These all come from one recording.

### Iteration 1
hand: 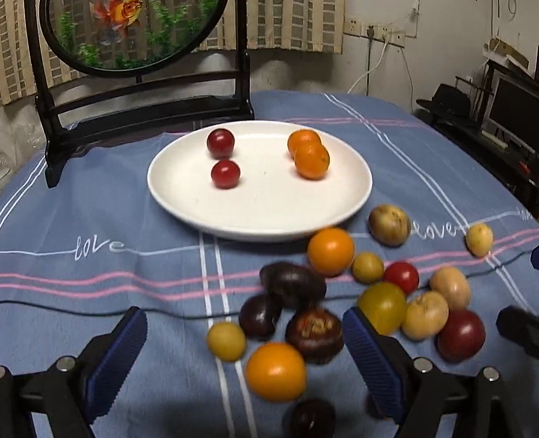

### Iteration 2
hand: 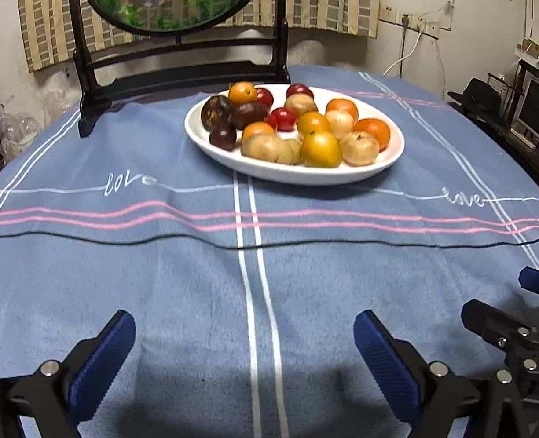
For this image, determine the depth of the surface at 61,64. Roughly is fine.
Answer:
Looks like 0.78 m.
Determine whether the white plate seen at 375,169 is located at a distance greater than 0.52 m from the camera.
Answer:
No.
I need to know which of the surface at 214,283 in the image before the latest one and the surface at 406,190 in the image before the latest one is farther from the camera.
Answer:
The surface at 406,190 in the image before the latest one is further.
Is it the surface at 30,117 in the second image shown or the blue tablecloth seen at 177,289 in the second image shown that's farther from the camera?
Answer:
The surface at 30,117 in the second image shown is further away.
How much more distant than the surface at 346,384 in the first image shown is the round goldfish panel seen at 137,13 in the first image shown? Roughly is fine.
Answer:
by 0.13 m
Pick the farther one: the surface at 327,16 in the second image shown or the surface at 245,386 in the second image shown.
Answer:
The surface at 327,16 in the second image shown sits farther back.
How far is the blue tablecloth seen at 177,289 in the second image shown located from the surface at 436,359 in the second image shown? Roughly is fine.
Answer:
Approximately 0.18 m.
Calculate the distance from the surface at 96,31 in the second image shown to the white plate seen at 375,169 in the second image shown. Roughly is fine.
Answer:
Close to 1.15 m.
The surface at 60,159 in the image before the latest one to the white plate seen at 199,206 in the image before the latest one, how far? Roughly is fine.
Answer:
Around 0.30 m.
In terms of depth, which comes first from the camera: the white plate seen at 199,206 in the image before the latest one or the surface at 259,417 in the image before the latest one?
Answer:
I'd say the surface at 259,417 in the image before the latest one.
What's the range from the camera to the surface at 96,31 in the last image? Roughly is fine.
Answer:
About 0.71 m.
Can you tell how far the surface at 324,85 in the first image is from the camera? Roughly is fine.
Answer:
1.07 m, roughly.
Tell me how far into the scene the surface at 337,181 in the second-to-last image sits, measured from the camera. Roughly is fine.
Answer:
Depth: 0.32 m.
